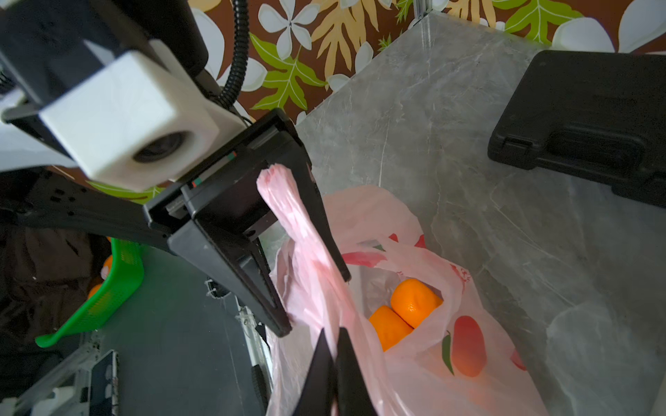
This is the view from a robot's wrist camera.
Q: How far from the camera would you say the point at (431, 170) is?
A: about 458mm
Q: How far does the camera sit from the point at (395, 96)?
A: about 576mm
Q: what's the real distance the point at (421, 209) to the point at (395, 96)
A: about 297mm
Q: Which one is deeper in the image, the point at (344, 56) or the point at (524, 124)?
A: the point at (344, 56)
